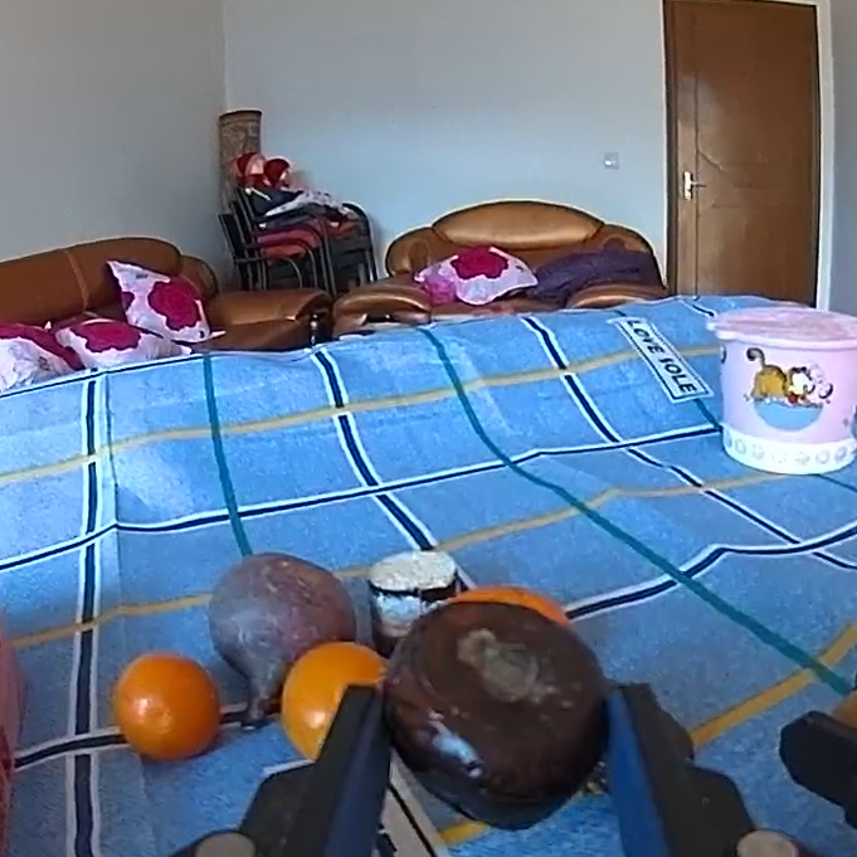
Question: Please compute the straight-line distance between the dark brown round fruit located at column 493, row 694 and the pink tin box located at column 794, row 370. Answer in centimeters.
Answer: Around 34.9 centimeters.

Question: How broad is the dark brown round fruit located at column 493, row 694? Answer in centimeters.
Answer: Around 3.5 centimeters.

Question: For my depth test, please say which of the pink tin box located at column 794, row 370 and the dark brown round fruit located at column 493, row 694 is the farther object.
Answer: The pink tin box.

